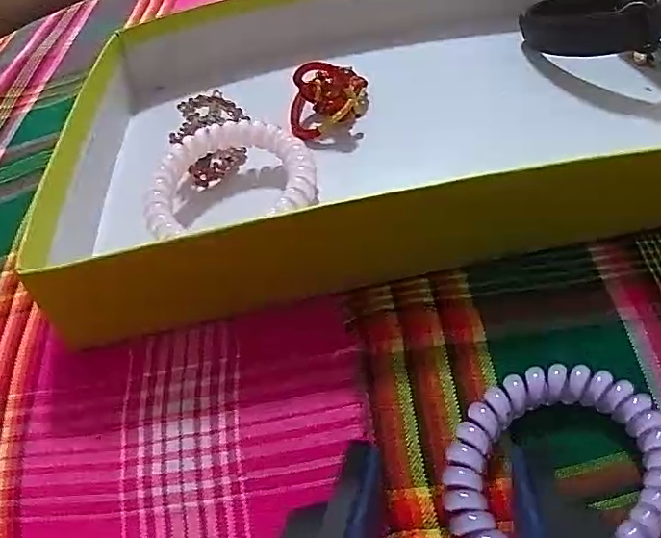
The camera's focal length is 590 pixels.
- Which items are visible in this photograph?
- The photograph shows an open box holding a pale pink coiled hair tie, a red looped accessory, a beaded ornament and a black band, with a purple coiled hair tie and gripper jaws over a plaid cloth.
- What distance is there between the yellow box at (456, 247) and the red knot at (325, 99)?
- ~8.6 cm
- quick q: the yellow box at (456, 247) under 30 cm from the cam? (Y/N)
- Y
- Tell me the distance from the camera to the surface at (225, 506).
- Close to 12.7 cm.
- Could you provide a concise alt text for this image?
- A gripper reaches for a coiled hair tie beside an open box of accessories on a colorful plaid cloth.
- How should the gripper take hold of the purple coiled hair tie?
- Pinch one side of the coil gently.
